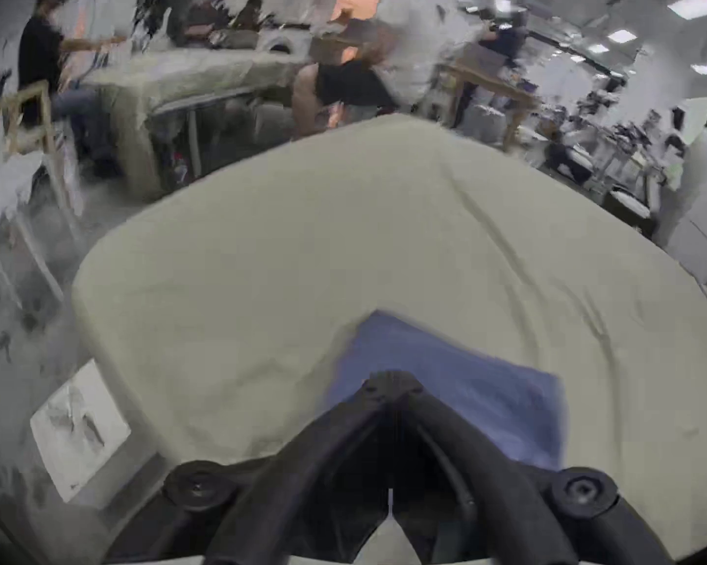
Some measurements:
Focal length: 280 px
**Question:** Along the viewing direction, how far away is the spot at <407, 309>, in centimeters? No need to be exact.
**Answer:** 31 centimeters

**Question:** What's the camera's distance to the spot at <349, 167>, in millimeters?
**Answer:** 543 millimeters

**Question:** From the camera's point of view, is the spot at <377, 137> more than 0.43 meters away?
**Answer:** yes

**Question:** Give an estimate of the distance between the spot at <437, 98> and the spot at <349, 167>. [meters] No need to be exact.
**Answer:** 2.64 meters

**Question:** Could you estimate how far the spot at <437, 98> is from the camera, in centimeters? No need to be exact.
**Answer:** 239 centimeters

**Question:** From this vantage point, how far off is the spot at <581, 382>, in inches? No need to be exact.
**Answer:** 10 inches

